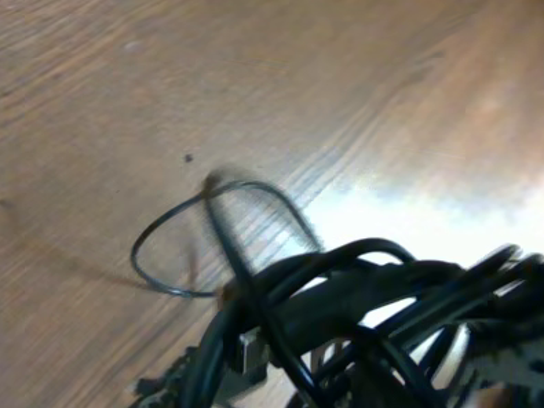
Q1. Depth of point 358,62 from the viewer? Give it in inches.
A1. 16.0

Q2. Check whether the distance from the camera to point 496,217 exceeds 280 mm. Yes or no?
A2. yes

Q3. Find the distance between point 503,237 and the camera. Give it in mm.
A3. 492

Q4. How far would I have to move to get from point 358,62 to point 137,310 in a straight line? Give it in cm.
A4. 28.4

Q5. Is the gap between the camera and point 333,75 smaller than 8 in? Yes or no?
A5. no

